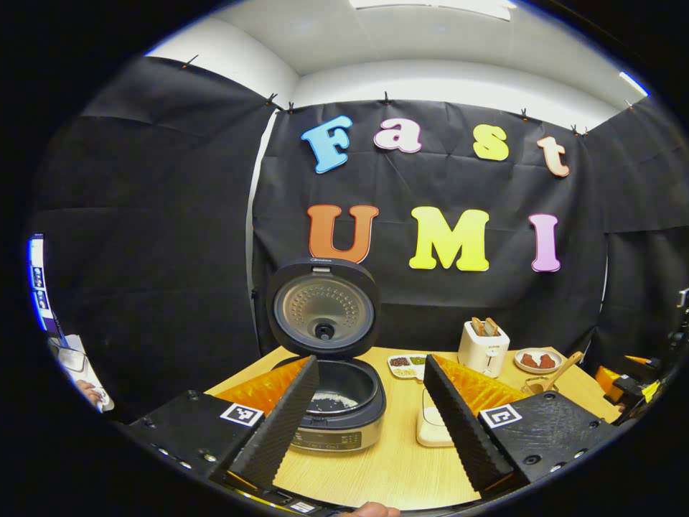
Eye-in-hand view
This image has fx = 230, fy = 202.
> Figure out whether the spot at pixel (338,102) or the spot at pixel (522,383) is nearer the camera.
The spot at pixel (522,383) is closest.
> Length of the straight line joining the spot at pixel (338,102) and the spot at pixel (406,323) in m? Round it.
roughly 1.36 m
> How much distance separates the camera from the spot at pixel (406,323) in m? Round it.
Roughly 0.91 m.
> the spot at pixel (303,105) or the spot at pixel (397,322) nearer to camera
The spot at pixel (397,322), I think.
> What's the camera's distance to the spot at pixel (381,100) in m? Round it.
0.95 m, roughly.
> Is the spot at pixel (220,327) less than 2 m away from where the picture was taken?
yes
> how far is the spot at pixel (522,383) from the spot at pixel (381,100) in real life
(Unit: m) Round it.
1.55 m
